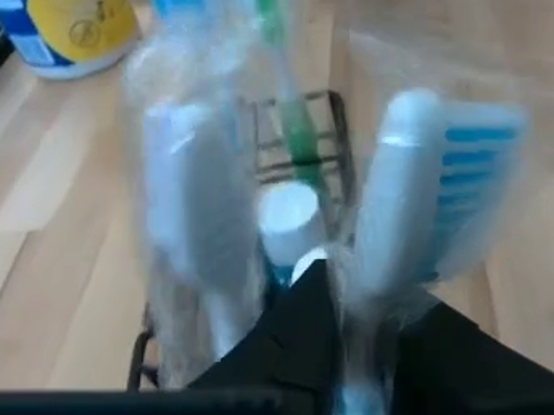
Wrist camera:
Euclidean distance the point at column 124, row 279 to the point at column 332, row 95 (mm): 199
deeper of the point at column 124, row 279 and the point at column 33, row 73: point at column 33, row 73
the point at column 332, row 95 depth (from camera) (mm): 392
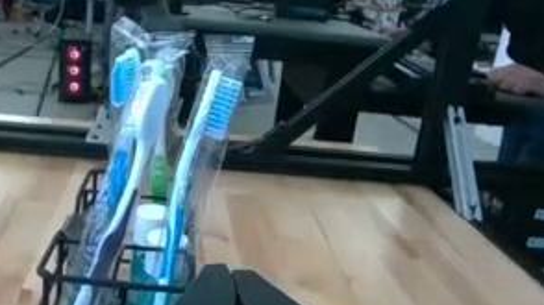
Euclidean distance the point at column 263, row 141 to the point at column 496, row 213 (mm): 339
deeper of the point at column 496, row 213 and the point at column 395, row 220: point at column 496, row 213
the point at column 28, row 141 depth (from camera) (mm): 755
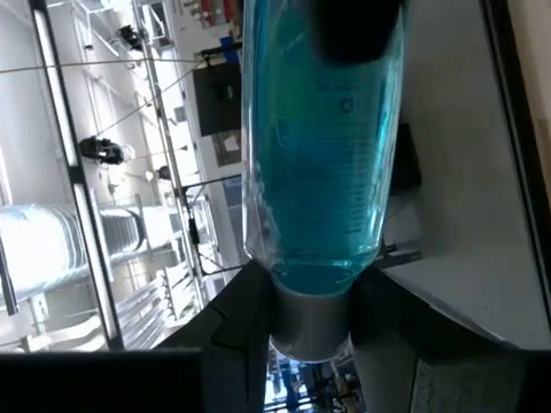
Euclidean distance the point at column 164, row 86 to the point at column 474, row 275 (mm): 3300
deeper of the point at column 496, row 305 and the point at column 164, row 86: point at column 164, row 86
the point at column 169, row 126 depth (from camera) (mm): 3790
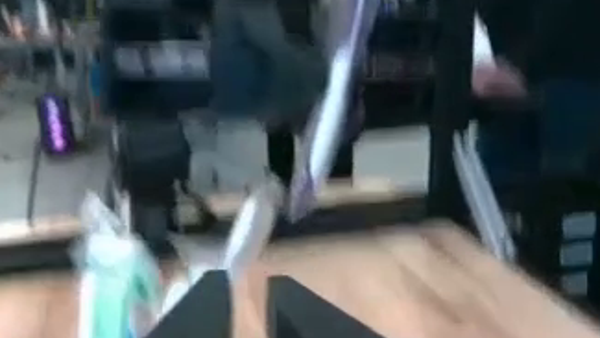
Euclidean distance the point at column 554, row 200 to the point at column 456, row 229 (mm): 145
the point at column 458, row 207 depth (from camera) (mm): 809
